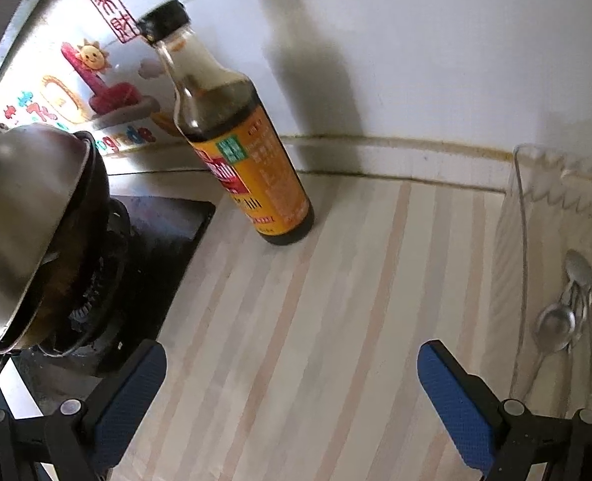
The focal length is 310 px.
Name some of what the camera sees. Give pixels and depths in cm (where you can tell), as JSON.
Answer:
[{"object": "soy sauce bottle", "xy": [237, 143], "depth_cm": 20.6}, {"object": "lidded wok", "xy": [12, 233]}, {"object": "clear plastic container", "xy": [519, 233]}, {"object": "gas stove", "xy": [147, 263], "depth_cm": 36.9}]

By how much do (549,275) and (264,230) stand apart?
28.1 cm

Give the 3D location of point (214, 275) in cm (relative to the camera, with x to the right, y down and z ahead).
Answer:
(-9.0, 3.8, 32.9)

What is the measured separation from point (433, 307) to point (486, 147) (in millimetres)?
163

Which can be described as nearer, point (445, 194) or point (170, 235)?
point (445, 194)

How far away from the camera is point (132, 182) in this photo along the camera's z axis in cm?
48.8

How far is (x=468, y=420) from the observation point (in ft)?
0.213

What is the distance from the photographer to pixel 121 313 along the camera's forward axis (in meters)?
0.329

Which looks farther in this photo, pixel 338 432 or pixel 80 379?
pixel 80 379

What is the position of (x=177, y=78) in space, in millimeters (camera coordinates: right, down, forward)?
(-80, -111, 177)

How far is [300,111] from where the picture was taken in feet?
0.992

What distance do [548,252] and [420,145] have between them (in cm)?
16.8

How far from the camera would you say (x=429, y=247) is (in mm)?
270

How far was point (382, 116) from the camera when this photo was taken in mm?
272

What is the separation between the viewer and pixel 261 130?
8.42 inches

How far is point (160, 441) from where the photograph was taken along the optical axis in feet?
0.806

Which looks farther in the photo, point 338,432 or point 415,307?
point 415,307

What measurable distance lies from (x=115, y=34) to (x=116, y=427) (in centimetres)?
36.9
